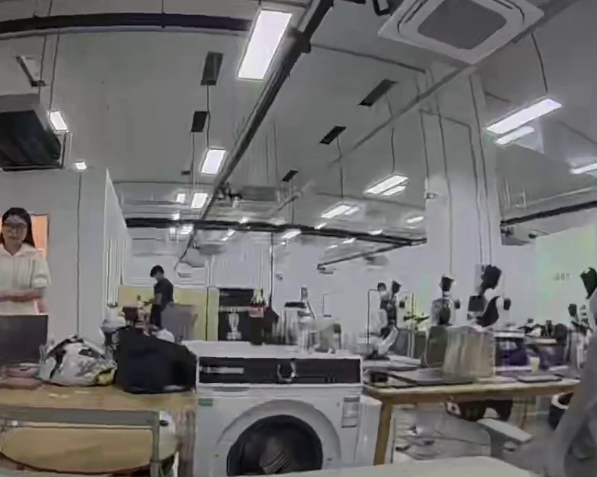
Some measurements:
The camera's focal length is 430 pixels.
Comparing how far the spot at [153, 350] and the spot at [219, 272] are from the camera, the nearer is the spot at [153, 350].
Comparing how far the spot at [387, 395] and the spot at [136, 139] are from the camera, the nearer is the spot at [387, 395].
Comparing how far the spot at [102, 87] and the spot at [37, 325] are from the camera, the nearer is the spot at [37, 325].
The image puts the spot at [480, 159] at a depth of 6.99 meters.
